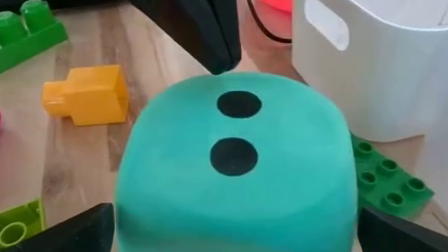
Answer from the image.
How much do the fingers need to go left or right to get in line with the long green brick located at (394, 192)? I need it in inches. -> 3.2 right
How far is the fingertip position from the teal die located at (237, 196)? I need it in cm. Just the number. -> 1.3
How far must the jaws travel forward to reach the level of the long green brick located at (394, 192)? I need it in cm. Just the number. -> 5.3
